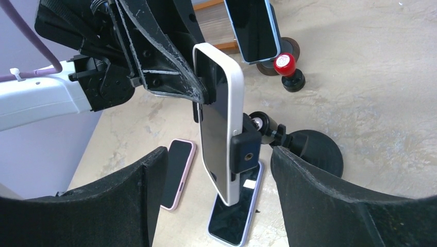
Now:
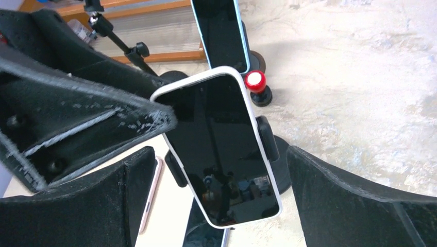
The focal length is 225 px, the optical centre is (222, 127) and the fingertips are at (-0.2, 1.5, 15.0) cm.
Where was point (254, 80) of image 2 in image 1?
[283, 62]
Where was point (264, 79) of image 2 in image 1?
[293, 62]
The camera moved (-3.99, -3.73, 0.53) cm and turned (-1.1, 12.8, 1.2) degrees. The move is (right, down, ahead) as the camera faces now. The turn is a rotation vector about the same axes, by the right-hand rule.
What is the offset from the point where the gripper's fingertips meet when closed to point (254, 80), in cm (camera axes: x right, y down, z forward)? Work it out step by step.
In image 1: (283, 62)
Lens distortion: small
Corrected for the turn = (283, 62) rotated by (1.1, -12.8, -1.2) degrees = (230, 59)
Shift in x = 230 - 254 = -24 px
Pixels from centre = 230 - 222 = 8 px
Depth = (focal length × move right - pixels from centre × move ahead) / shift = (225 × (-3.99) - 8 × 0.53) / (-24) = (-897.75 - 4.24) / (-24) = -901.99 / (-24) = 37.6 cm
Right of the camera = (x - centre x) × depth / focal length = (254 - 222) × 37.6 / 225 = 5.3 cm
Down from the camera = (y - centre y) × depth / focal length = (80 - 127) × 37.6 / 225 = -7.9 cm
From the fingertips = (right, down, depth) - fingertips = (5.3, -7.9, 37.6) - (-0.2, 1.5, 15.0) = (5.5, -9.4, 22.6) cm
Between the fingers? no
